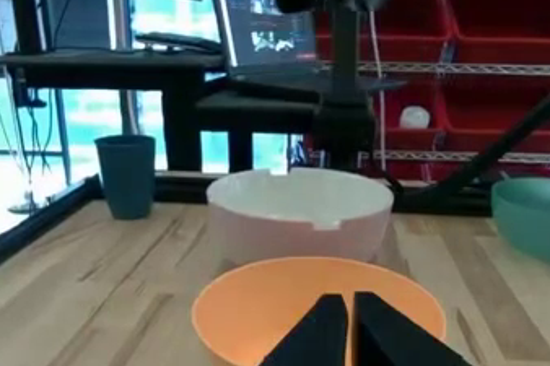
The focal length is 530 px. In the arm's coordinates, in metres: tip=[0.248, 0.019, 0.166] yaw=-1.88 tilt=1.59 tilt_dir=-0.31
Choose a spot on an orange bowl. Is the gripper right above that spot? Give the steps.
Orange bowl: pixel (254, 301)
Going straight down, the gripper lands: below the picture
Gap right in the picture: about -0.040 m
Gap up in the picture: about 0.251 m
Picture right, in the arm's axes = (cos(yaw), sin(yaw)) = (cos(-1.88), sin(-1.88)) = (-0.304, -0.953)
Picture up, in the arm's axes = (-sin(yaw), cos(yaw)) = (0.953, -0.304)
Move = gap right * picture right + gap up * picture up = -0.040 * (-0.304, -0.953) + 0.251 * (0.953, -0.304) = (0.251, -0.038) m
New position = tip + move = (0.248, 0.019) + (0.251, -0.038) = (0.499, -0.019) m
Distance to move = sqrt(0.251^2 + (-0.038)^2) = 0.254 m
Lined up (within 0.02 m)? 0.254 >= 0.02, so no
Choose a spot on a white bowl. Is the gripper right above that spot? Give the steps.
White bowl: pixel (301, 228)
Going straight down, the gripper lands: below the picture
Gap right in the picture: about -0.006 m
Gap up in the picture: about 0.248 m
Picture right, in the arm's axes = (cos(yaw), sin(yaw)) = (cos(-1.88), sin(-1.88)) = (-0.304, -0.953)
Picture up, in the arm's axes = (-sin(yaw), cos(yaw)) = (0.953, -0.304)
Move = gap right * picture right + gap up * picture up = -0.006 * (-0.304, -0.953) + 0.248 * (0.953, -0.304) = (0.238, -0.070) m
New position = tip + move = (0.248, 0.019) + (0.238, -0.070) = (0.486, -0.051) m
Distance to move = sqrt(0.238^2 + (-0.070)^2) = 0.248 m
Lined up (within 0.02 m)? 0.248 >= 0.02, so no
